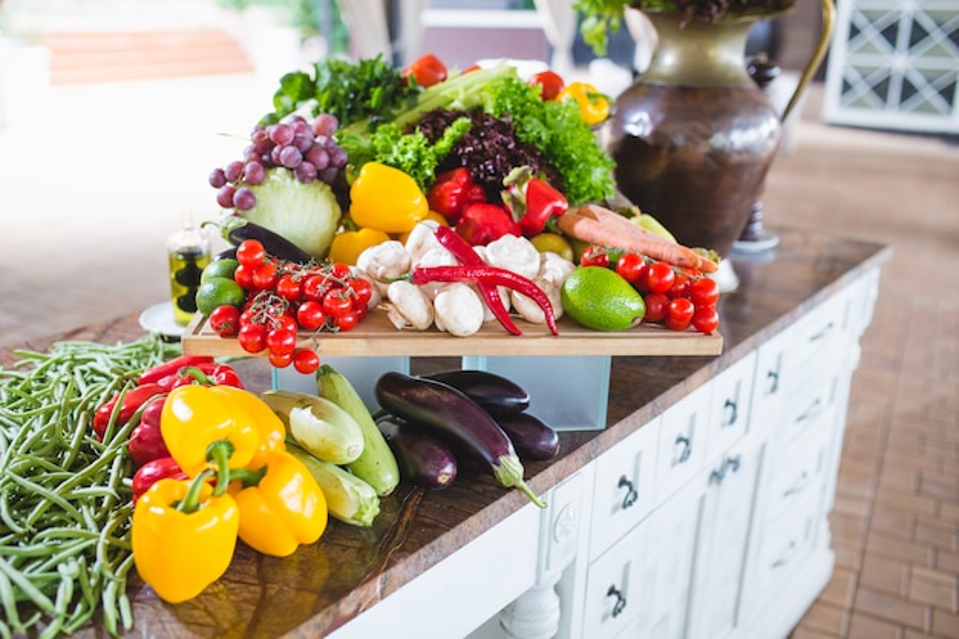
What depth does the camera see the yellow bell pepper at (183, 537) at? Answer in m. 1.18 m.
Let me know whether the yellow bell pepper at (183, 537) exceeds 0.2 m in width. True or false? False.
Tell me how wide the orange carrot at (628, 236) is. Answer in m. 0.03 m.
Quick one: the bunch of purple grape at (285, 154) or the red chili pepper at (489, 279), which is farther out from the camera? The bunch of purple grape.
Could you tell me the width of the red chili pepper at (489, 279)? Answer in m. 0.02 m.
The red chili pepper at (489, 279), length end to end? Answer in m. 0.15 m.
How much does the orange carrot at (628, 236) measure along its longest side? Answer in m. 0.20 m.
